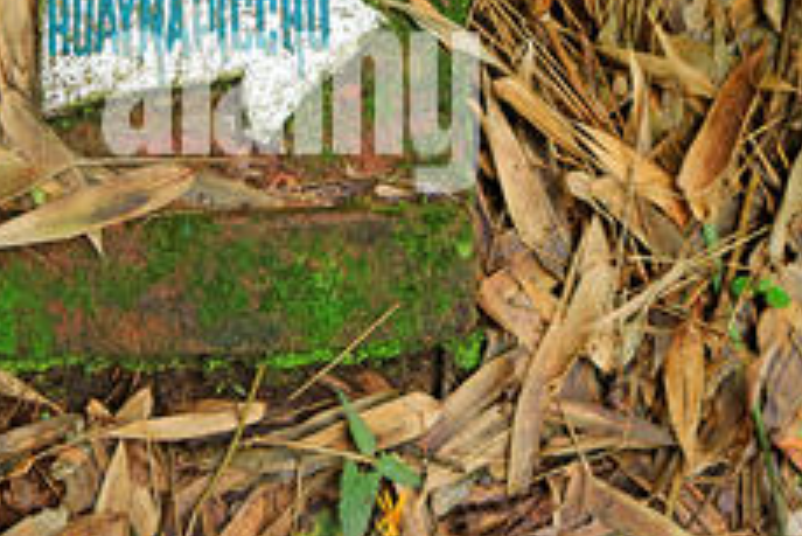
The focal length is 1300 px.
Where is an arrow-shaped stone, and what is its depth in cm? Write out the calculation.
Location: (194, 15)
Endpoints: (40, 8), (379, 22)
Size in pixels = √((379 - 40)² + (22 - 8)²) = 339 px
True size ≈ 15.2 cm
Depth = focal length × true size / size in pixels = 1300 × 15.2 / 339 = 58.3 cm
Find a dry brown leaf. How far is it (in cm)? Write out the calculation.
Location: (558, 352)
Endpoints: (506, 488), (600, 222)
Size in pixels = √((600 - 506)² + (488 - 222)²) = 282 px
True size ≈ 13.0 cm
Depth = focal length × true size / size in pixels = 1300 × 13.0 / 282 = 59.9 cm
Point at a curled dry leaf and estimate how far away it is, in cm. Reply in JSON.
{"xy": [89, 208], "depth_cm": 56.5}
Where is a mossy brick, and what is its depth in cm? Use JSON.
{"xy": [225, 292], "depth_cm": 57.3}
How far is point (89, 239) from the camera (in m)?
0.570
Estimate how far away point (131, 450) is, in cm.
58.5
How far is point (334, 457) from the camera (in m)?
0.588
